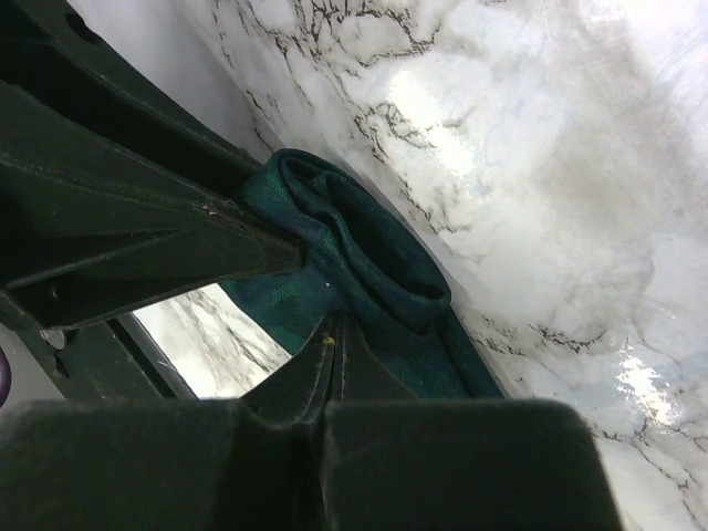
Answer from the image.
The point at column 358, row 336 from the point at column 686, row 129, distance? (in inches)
~3.8 in
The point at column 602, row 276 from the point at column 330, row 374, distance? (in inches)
~3.4 in
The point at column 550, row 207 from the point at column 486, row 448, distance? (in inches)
~4.3 in
